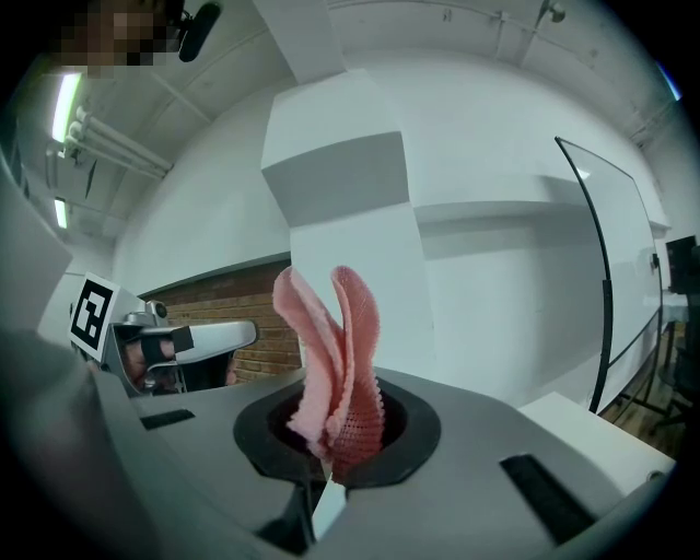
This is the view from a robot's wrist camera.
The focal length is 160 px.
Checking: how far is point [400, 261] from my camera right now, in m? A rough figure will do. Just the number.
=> 0.46
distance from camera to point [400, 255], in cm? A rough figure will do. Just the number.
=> 46
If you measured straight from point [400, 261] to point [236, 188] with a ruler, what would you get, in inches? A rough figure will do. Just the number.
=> 35
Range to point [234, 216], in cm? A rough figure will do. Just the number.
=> 68
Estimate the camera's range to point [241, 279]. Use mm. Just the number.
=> 807
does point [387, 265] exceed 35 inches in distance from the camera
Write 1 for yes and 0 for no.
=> 0
